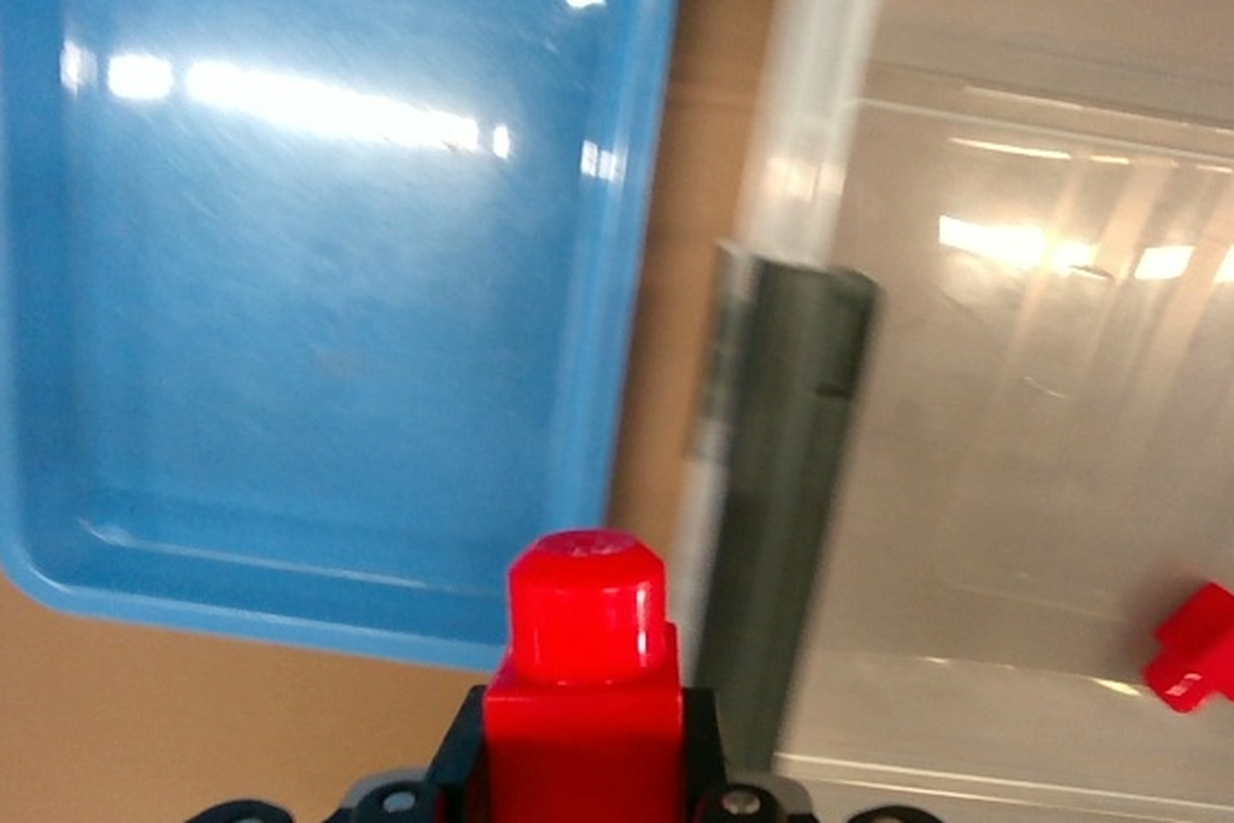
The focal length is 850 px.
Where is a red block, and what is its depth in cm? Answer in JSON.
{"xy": [585, 690], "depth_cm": 13.7}
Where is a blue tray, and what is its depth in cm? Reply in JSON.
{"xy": [308, 170], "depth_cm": 35.0}
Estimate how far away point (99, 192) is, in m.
0.352
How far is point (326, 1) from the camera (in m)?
0.333
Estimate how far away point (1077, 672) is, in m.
0.414
